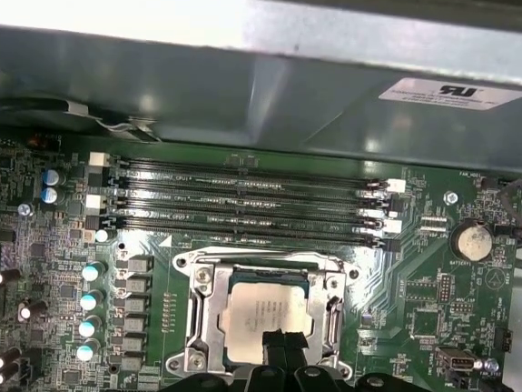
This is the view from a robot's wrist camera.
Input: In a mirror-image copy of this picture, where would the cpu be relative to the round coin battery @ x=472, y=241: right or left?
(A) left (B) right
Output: B
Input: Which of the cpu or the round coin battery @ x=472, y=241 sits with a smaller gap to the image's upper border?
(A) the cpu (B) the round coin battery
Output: B
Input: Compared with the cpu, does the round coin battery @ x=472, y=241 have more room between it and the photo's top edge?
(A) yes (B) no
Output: B
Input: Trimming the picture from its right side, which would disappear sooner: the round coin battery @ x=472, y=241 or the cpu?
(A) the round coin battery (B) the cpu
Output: A
